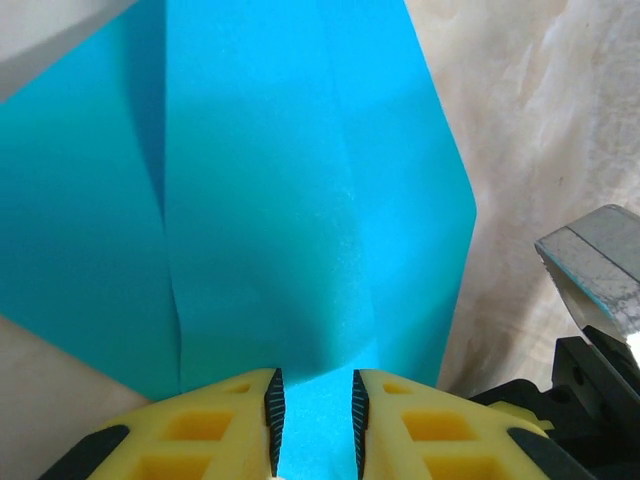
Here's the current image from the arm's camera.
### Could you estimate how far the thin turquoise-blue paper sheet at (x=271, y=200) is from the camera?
Around 8.1 cm.

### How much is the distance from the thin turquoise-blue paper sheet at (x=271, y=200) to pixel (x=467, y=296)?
Approximately 10.2 cm.

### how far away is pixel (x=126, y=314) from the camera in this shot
Close to 6.7 cm.

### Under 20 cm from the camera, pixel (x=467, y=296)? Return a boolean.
True

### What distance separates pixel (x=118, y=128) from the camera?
The camera is 6.0 cm from pixel (x=118, y=128).

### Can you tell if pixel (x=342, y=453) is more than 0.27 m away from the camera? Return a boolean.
False

